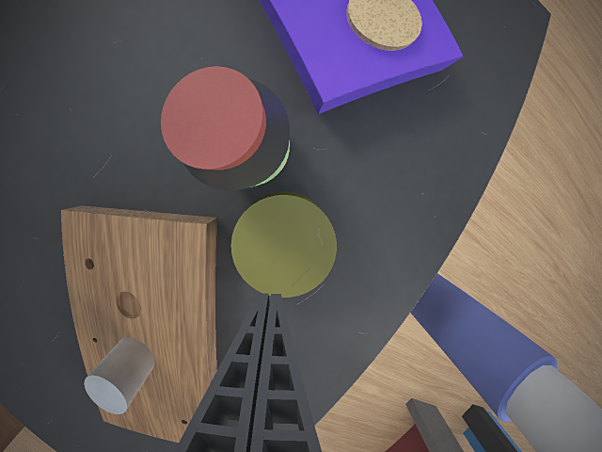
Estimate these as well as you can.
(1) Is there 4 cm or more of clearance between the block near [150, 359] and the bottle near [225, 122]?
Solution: no
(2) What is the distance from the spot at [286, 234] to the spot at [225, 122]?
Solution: 8 cm
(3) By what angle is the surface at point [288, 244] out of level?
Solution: 0 deg
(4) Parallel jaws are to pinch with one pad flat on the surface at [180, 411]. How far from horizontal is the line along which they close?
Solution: 90 deg
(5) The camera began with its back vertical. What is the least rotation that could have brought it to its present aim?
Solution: 80 deg
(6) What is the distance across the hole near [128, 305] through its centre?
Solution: 2 cm
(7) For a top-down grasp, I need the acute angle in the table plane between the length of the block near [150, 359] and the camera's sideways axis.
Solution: 84 deg
